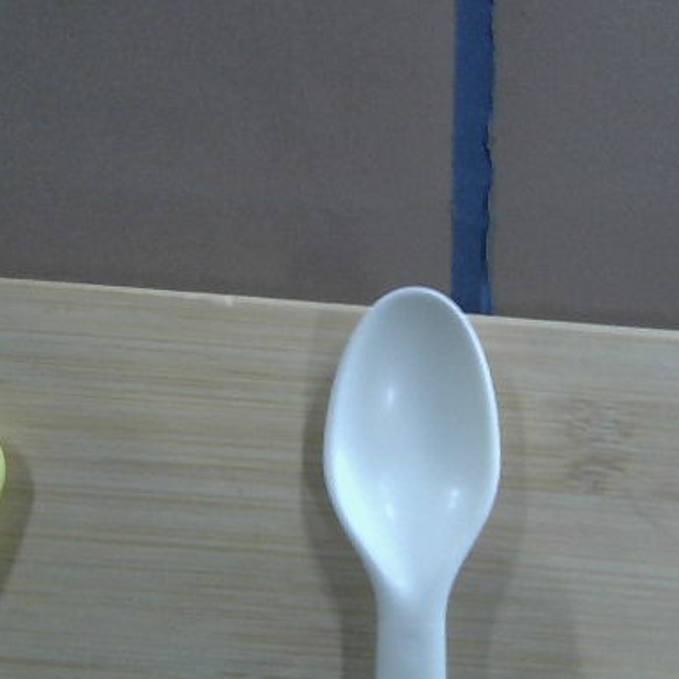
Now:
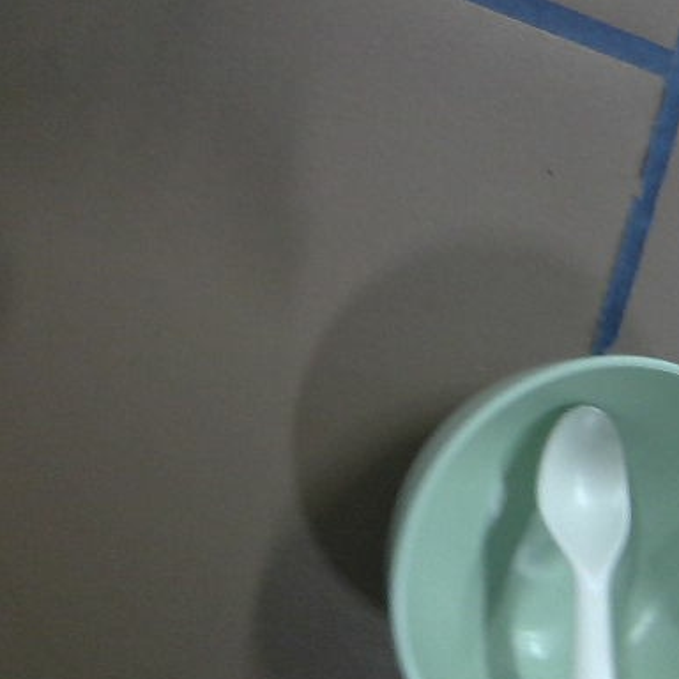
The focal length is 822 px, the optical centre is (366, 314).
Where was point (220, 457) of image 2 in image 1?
out of view
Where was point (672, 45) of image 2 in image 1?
out of view
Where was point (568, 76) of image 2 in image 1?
out of view
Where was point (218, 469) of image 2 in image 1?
out of view
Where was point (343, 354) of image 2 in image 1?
out of view
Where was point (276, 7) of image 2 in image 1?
out of view
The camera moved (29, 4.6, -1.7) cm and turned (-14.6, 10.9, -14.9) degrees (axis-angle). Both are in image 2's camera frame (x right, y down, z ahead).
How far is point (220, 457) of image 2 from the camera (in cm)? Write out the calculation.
Match in image 1: out of view, so can't triangulate
Estimated depth ≈ 26.8 cm
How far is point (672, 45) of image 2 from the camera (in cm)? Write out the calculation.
Match in image 1: out of view, so can't triangulate
Estimated depth ≈ 28.9 cm
